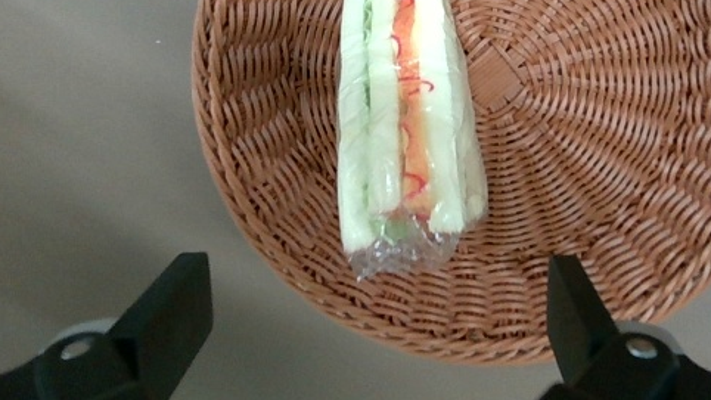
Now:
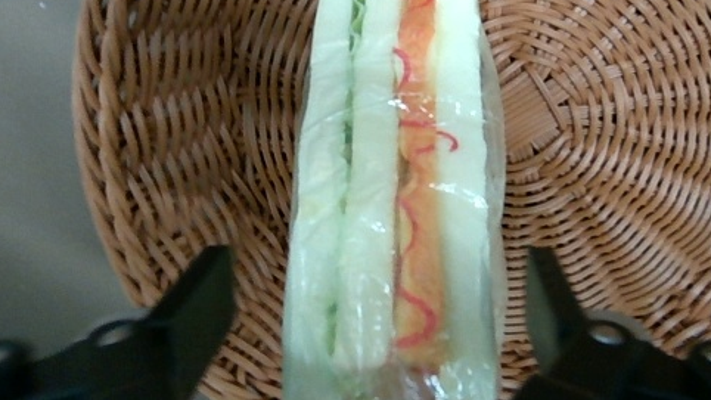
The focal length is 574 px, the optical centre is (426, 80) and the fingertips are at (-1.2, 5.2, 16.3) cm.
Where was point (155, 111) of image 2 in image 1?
[244, 100]
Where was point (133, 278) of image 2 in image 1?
[240, 212]
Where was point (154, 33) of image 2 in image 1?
[238, 47]
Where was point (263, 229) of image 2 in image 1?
[323, 181]
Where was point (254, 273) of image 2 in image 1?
[320, 211]
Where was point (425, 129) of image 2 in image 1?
[413, 80]
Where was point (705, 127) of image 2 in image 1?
[629, 71]
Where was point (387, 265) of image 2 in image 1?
[394, 155]
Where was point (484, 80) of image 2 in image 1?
[449, 47]
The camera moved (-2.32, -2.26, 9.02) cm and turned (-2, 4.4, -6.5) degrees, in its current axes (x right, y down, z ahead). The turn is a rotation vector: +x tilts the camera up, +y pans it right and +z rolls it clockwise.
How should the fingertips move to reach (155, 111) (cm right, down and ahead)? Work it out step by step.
In image 1: (244, 100)
Lens distortion: small
With the camera's turn undone = (244, 100) rotated by (2, -4.4, 6.5) degrees = (194, 56)
Parallax in y = 56 - 111 = -55 px
Pixels from centre = 56 - 80 = -24 px
Depth = (focal length × move down - pixels from centre × move ahead) / parallax = (574 × (-2.26) - (-24) × 9.02) / (-55) = (-1297.24 - (-216.48)) / (-55) = -1080.76 / (-55) = 19.7 cm
Right of the camera = (x - centre x) × depth / focal length = (155 - 426) × 19.7 / 574 = -9.3 cm
Down from the camera = (y - centre y) × depth / focal length = (111 - 80) × 19.7 / 574 = 1.1 cm
From the fingertips = (right, down, depth) - fingertips = (-9.3, 1.1, 19.7) - (-1.2, 5.2, 16.3) = (-8.1, -4.1, 3.4) cm
Between the fingers? no
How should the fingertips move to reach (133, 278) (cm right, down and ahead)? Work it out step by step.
In image 1: (240, 212)
Lens distortion: small
With the camera's turn undone = (240, 212) rotated by (2, -4.4, 6.5) degrees = (178, 170)
Parallax in y = 170 - 278 = -108 px
Pixels from centre = 170 - 80 = 90 px
Depth = (focal length × move down - pixels from centre × move ahead) / parallax = (574 × (-2.26) - 90 × 9.02) / (-108) = (-1297.24 - 811.8) / (-108) = -2109.04 / (-108) = 19.5 cm
Right of the camera = (x - centre x) × depth / focal length = (133 - 426) × 19.5 / 574 = -10.0 cm
Down from the camera = (y - centre y) × depth / focal length = (278 - 80) × 19.5 / 574 = 6.7 cm
From the fingertips = (right, down, depth) - fingertips = (-10.0, 6.7, 19.5) - (-1.2, 5.2, 16.3) = (-8.8, 1.5, 3.2) cm
Between the fingers? no
